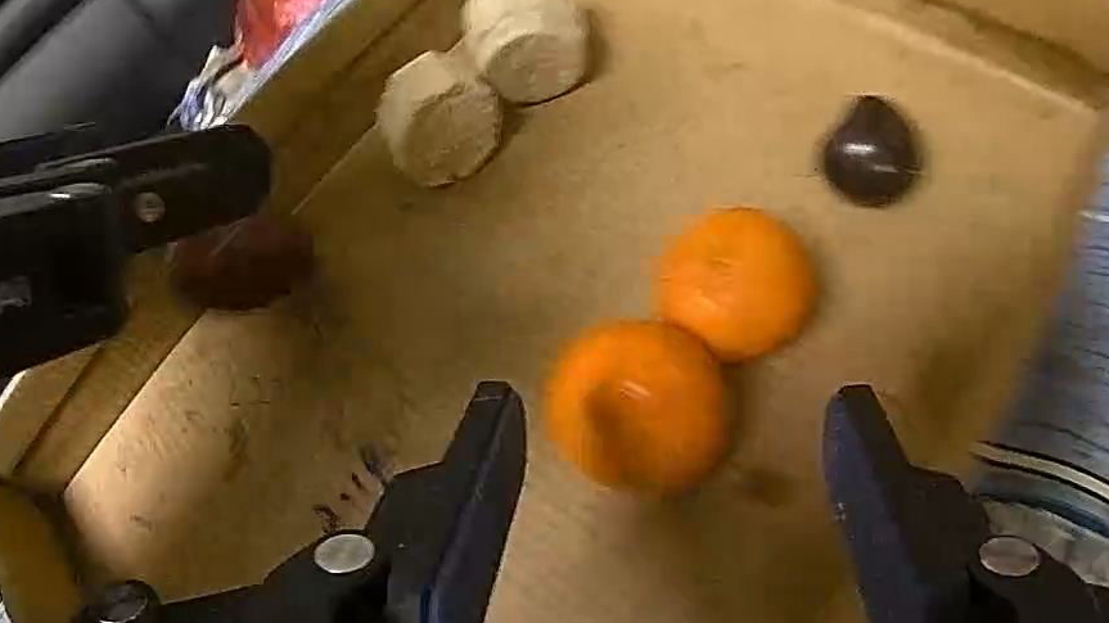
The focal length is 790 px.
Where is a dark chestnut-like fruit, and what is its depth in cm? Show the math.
Position in the image: (871, 152)
Opposite edges: (842, 197), (906, 116)
Span in pixels = sqrt((906 - 842)^2 + (197 - 116)^2) = 103 px
Physical span ≈ 2.5 cm
Depth = focal length * physical span / span in pixels = 790 * 2.5 / 103 = 19.2 cm
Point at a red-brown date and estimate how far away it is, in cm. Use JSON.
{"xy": [242, 261], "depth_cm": 20.0}
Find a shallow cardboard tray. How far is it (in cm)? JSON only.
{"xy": [1092, 43], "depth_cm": 18.1}
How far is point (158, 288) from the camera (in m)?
0.200
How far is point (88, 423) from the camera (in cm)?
18.9
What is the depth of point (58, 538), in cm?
17.0
